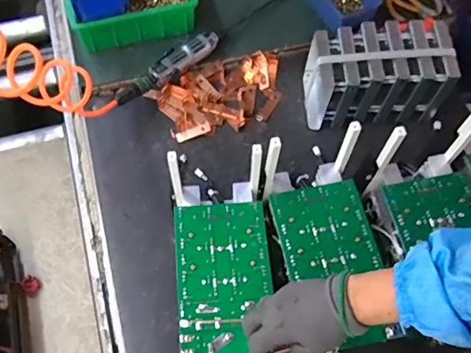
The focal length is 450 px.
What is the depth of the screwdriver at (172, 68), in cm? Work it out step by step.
Edges: (116, 104), (217, 34)
Actual size parallel to the image plane ≈ 23.1 cm
Size in the image = √((217 - 116)² + (104 - 34)²) = 123 px
Distance = focal length · actual size / size in the image = 450 · 23.1 / 123 = 84.5 cm
